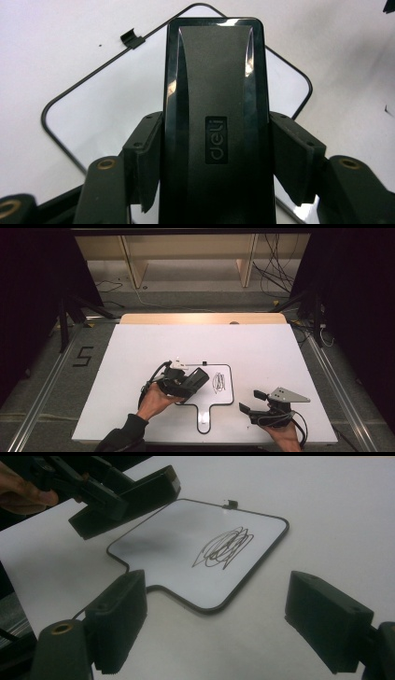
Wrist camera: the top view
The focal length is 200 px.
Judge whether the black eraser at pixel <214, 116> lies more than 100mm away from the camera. No
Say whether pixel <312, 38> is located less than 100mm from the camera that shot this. No
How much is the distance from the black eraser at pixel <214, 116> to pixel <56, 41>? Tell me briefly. 193mm or so.
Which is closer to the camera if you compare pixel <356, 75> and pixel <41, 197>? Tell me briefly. That would be pixel <41, 197>.
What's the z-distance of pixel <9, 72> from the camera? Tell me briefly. Looks like 174mm.
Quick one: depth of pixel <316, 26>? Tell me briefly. Roughly 254mm from the viewpoint.
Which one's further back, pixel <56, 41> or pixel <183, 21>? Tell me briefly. I'd go with pixel <56, 41>.
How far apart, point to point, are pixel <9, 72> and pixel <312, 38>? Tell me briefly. Somewhere around 315mm.
